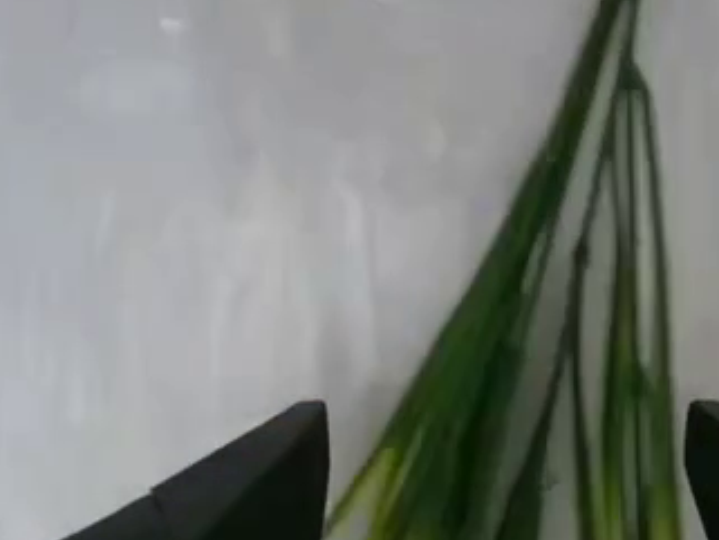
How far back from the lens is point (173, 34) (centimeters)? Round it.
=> 17 centimeters or so.
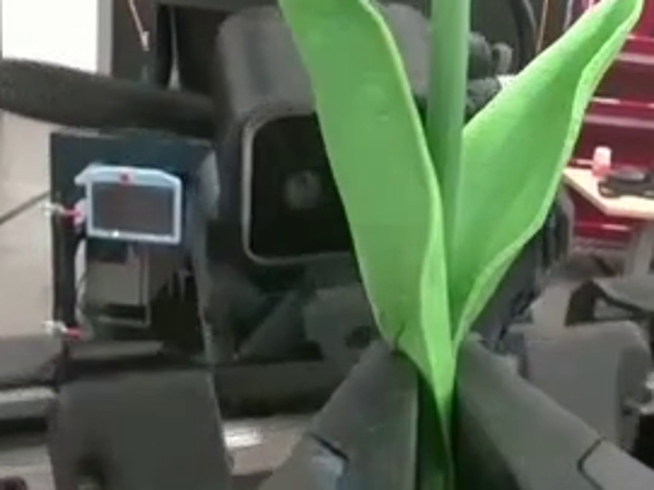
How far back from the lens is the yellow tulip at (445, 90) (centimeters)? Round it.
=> 10 centimeters or so.
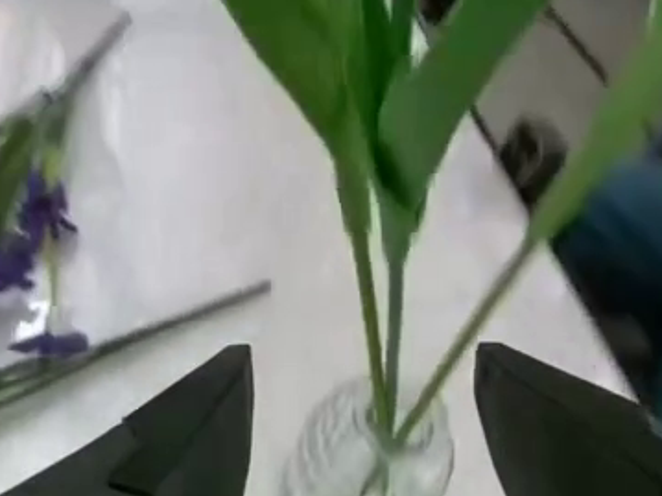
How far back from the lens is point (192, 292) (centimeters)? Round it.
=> 35 centimeters or so.
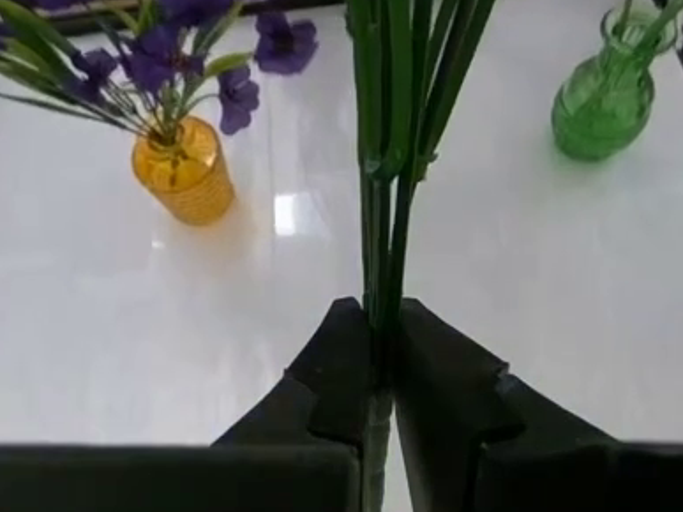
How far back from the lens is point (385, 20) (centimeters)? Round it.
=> 9 centimeters or so.
